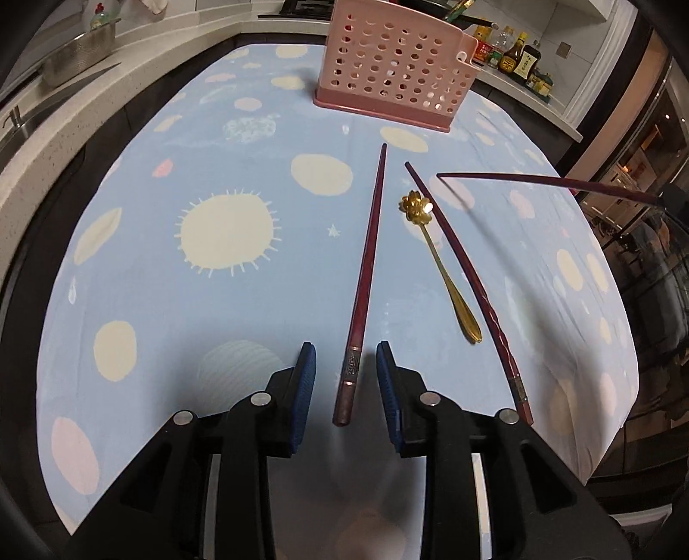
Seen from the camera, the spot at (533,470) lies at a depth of 4.5 centimetres.
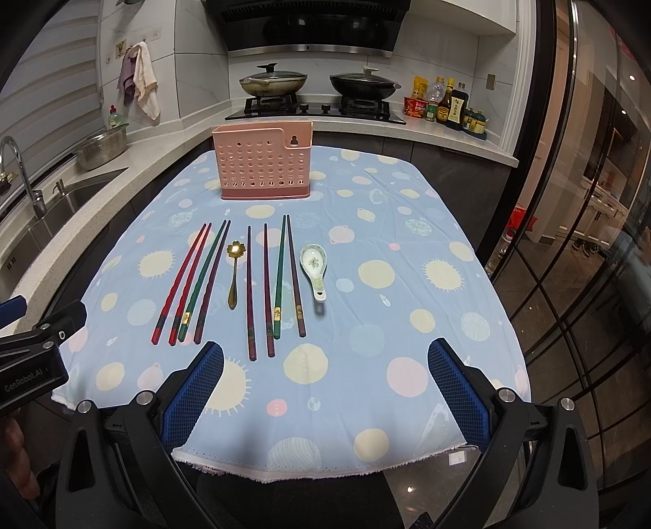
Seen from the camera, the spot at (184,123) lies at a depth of 77.3 centimetres.
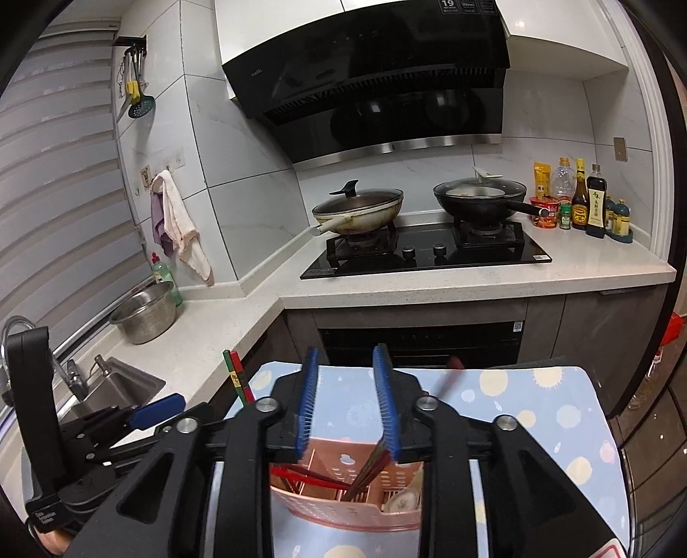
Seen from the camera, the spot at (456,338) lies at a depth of 66.4 centimetres.
